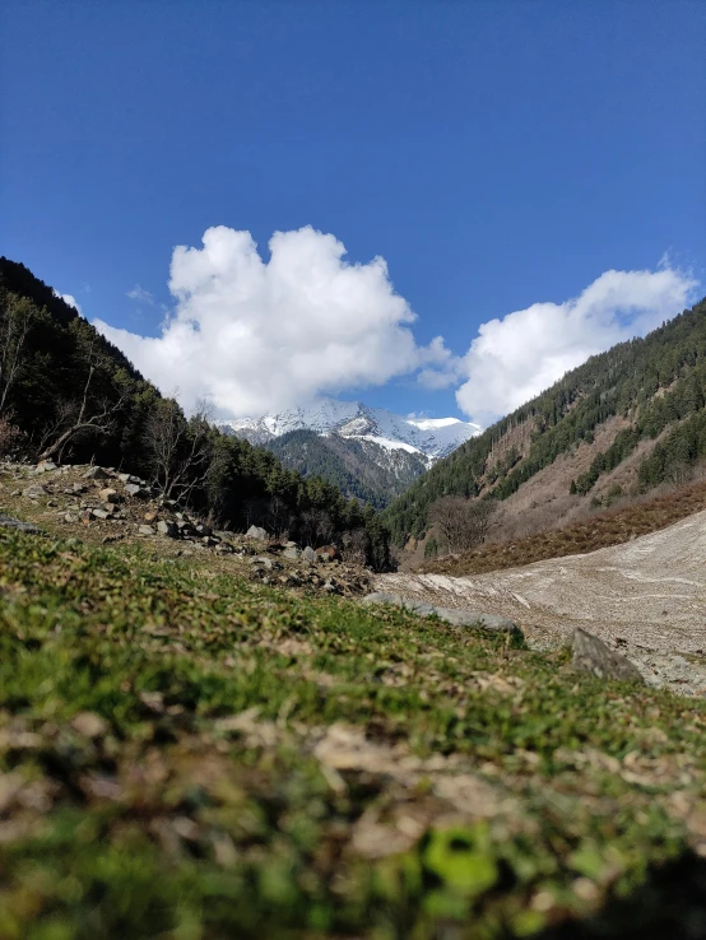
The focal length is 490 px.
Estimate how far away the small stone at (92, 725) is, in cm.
324.2
